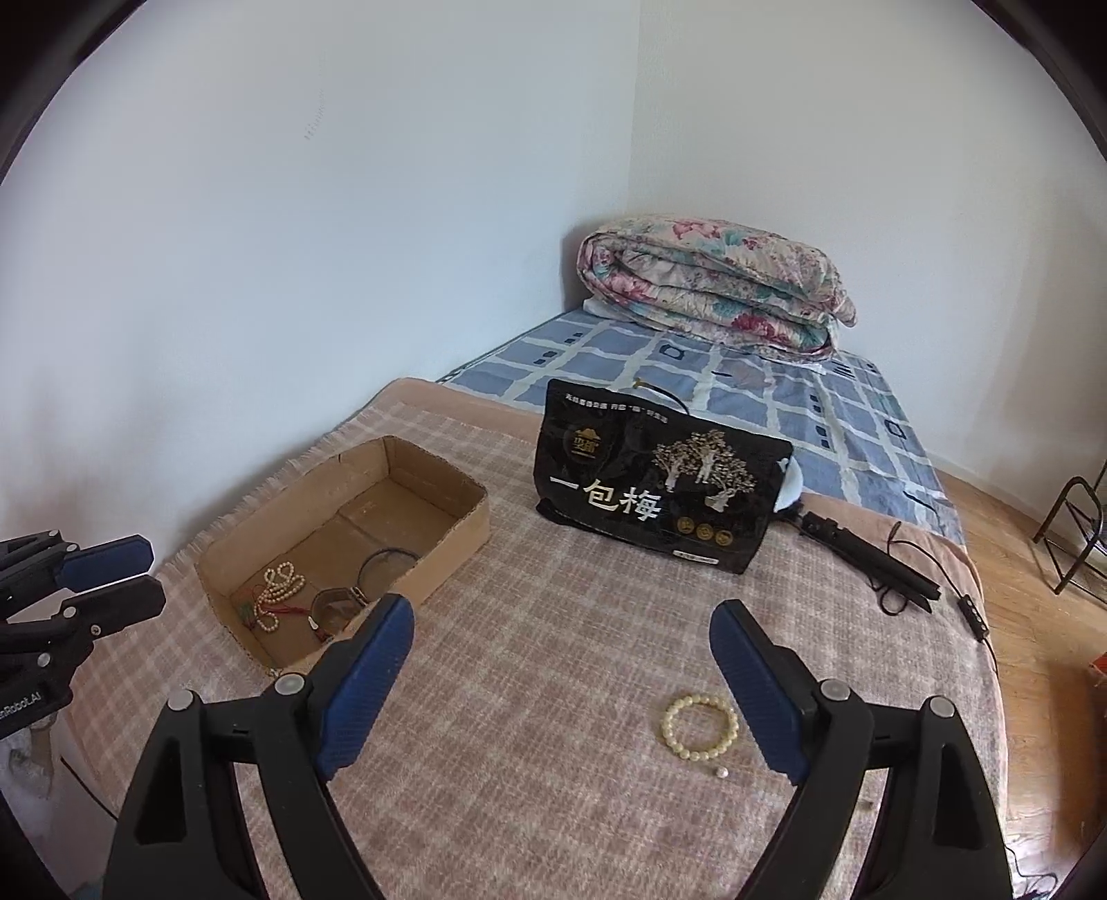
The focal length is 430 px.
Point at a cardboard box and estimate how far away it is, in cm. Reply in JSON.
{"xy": [386, 491], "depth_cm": 45.7}
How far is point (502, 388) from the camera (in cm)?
72.7
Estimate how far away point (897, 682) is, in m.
0.282
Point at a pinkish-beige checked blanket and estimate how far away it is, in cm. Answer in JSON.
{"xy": [513, 767], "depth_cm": 24.7}
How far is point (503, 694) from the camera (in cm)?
29.5
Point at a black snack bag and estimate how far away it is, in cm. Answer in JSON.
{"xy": [624, 466], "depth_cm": 39.6}
